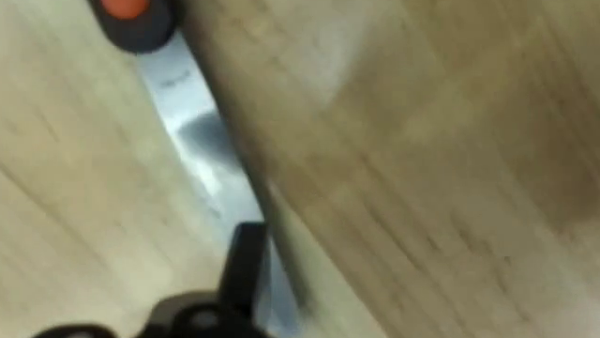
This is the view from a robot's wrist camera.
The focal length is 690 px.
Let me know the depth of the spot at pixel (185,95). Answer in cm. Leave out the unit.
17.0

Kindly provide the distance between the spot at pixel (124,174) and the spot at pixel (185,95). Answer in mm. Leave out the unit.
31

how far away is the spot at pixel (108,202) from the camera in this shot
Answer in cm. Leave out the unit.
18.9

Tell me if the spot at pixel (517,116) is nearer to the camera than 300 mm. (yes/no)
Yes

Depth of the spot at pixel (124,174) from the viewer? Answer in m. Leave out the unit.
0.186

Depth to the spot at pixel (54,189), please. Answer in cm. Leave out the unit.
18.9

